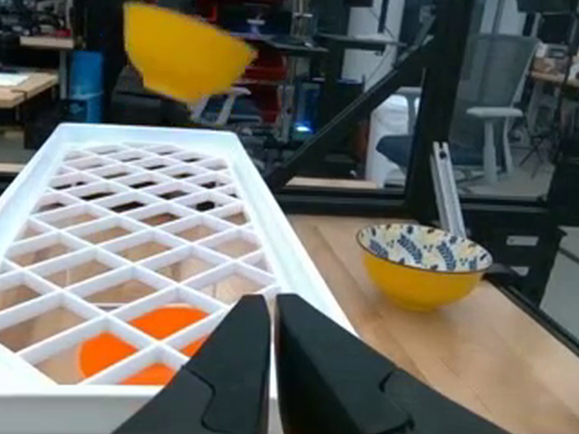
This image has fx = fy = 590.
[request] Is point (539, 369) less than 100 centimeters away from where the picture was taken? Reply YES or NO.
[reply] YES
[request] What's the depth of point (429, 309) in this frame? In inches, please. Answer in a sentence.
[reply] The camera is separated from point (429, 309) by 22.3 inches.
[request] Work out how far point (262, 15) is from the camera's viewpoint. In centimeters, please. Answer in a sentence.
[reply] The estimated depth of point (262, 15) from the camera is 465.3 centimeters.
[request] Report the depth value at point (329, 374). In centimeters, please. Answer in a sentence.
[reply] In camera coordinates, point (329, 374) has a depth of 7.5 centimeters.
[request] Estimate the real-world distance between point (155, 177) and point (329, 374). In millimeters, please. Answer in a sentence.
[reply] Measured in 3D, the distance from point (155, 177) to point (329, 374) is 308 millimeters.
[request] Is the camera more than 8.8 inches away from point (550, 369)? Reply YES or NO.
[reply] YES
